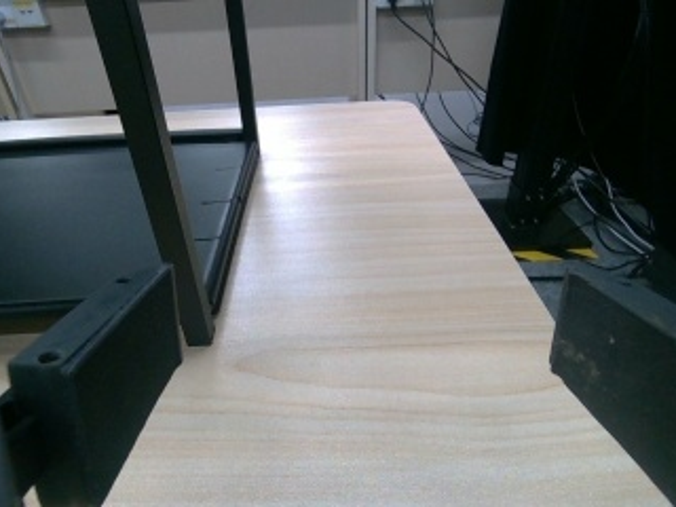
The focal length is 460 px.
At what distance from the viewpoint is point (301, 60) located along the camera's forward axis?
4.485 ft

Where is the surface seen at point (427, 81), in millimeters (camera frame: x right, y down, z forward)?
(277, -533, 1434)

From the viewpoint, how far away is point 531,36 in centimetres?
102.9

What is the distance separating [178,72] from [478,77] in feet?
3.01

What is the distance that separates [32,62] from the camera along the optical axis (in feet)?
4.03

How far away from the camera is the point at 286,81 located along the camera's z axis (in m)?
1.40

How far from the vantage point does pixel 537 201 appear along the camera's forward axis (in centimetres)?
106.8

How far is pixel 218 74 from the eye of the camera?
1377mm

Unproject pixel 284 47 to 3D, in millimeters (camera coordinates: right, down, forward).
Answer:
(-159, -603, 1343)

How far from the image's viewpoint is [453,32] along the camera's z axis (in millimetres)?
1374

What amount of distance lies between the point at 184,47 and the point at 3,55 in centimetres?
47.5

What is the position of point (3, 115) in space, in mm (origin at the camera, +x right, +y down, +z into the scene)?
(-976, -403, 1302)

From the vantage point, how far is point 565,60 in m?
0.91

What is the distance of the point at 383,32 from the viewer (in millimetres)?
1348

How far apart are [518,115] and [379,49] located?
19.30 inches
